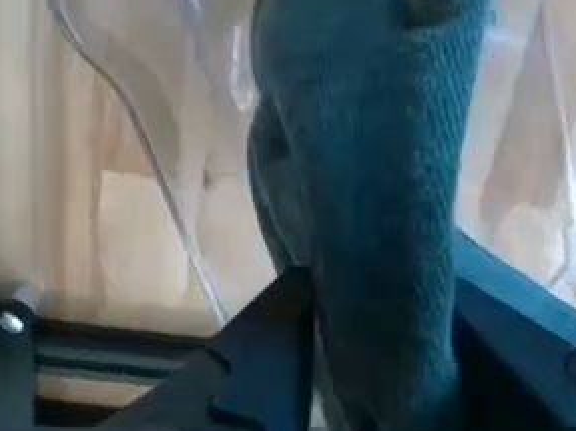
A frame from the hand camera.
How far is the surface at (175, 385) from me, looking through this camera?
The depth is 0.067 metres.
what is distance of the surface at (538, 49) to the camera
I'd say 0.272 metres.
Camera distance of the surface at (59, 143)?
0.295 metres.
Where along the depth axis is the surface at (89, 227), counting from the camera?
Around 0.316 metres.
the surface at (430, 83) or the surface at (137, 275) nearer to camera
The surface at (430, 83) is nearer the lens.
